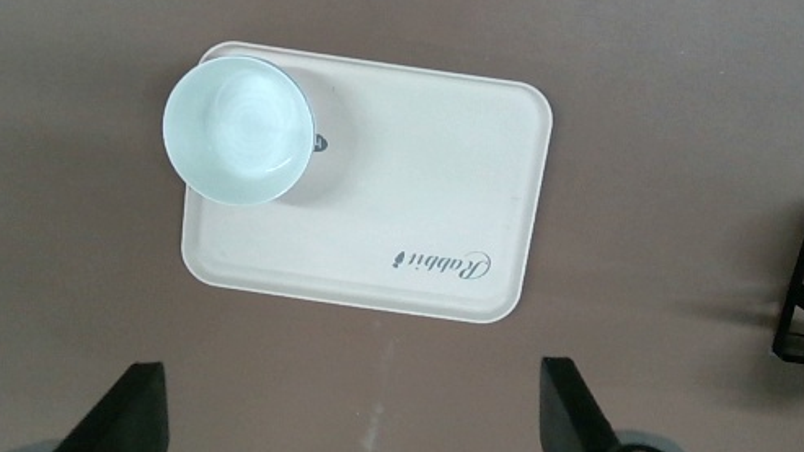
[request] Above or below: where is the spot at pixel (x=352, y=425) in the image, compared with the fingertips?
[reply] Below
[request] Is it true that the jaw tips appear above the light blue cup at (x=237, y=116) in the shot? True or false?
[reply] False
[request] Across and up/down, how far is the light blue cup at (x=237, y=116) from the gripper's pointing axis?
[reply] 4.9 inches left, 1.7 inches up
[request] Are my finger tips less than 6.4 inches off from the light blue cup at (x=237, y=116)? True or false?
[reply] False
